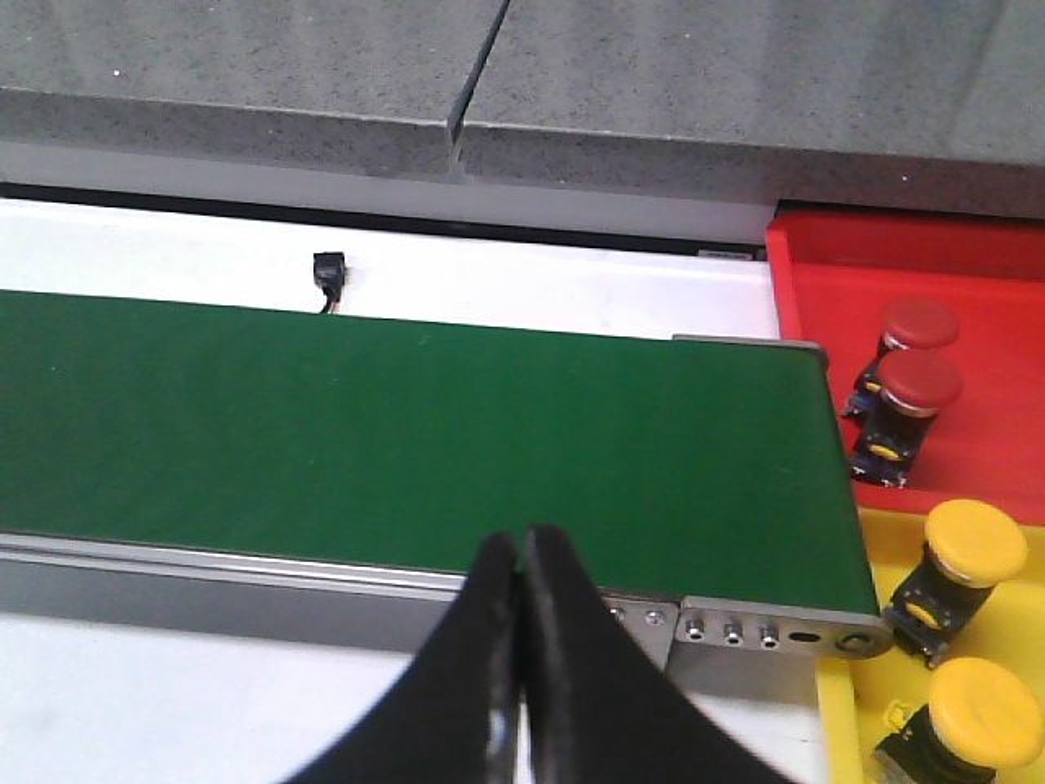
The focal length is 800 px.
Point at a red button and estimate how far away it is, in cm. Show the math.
Position in the image: (920, 376)
Edge pixels: (880, 379), (960, 379)
Span in pixels = 960 − 880 = 80 px
True span ≈ 3.7 cm
Depth = focal length × true span ÷ span in pixels = 800 × 3.7 ÷ 80 = 37.0 cm
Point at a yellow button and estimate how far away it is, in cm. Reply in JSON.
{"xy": [977, 543], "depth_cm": 32.2}
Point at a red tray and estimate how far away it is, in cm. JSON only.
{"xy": [840, 265], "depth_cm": 56.9}
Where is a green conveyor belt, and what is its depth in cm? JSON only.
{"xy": [165, 423], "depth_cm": 37.5}
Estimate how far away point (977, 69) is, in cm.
58.8
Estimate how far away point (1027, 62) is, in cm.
59.8
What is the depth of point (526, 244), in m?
0.593
